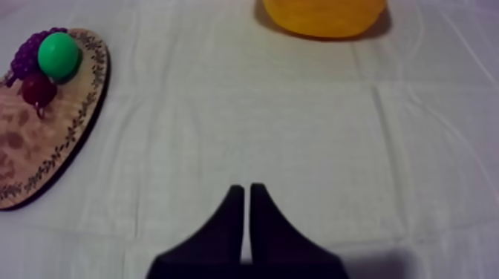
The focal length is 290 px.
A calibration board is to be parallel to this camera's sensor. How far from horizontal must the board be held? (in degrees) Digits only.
29
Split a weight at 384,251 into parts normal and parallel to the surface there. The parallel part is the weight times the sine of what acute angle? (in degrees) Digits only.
0
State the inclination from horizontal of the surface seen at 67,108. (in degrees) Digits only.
9
